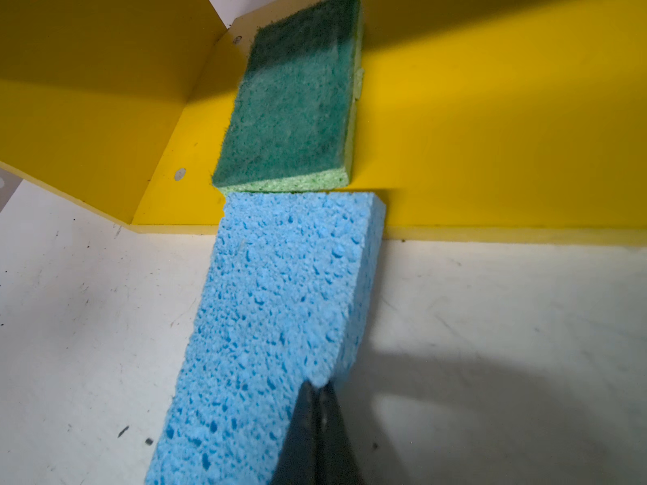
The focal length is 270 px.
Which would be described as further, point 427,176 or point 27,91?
point 27,91

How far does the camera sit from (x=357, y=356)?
0.107 meters

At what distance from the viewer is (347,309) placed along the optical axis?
9.1 centimetres

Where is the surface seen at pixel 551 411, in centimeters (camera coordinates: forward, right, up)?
(8.1, 6.6, -4.6)

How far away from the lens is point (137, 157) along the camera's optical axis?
187 millimetres

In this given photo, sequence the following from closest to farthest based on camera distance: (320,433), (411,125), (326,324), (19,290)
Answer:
(320,433) → (326,324) → (411,125) → (19,290)

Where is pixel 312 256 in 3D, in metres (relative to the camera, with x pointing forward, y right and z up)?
(0.101, -0.004, -0.005)

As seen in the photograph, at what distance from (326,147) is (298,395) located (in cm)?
8.7

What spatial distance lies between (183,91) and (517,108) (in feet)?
0.749

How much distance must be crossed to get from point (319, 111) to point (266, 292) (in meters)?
0.079

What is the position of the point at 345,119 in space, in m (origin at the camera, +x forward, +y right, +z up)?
(0.118, 0.009, 0.050)

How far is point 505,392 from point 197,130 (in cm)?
22.1

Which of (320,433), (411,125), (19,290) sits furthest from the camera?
(19,290)

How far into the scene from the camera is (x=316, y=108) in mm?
126

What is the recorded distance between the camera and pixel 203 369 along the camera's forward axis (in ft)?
0.355

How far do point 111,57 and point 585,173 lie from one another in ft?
0.827

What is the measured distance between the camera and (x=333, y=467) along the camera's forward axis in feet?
0.200

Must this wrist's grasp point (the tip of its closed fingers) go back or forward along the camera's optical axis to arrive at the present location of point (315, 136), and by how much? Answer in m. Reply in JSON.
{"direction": "forward", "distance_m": 0.024}

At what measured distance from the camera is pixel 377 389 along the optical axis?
0.100 metres

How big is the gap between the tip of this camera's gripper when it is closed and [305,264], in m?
0.042

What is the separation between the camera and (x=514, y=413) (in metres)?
0.084

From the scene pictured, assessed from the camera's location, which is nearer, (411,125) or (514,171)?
(514,171)

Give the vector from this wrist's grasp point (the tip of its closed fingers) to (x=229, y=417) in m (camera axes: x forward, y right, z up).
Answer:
(0.002, -0.030, -0.009)

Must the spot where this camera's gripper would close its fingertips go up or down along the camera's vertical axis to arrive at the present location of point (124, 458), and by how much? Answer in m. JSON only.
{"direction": "down", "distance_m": 0.048}

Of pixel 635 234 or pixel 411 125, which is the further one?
pixel 411 125

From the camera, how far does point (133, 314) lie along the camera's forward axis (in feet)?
0.544

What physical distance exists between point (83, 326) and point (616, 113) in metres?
0.290
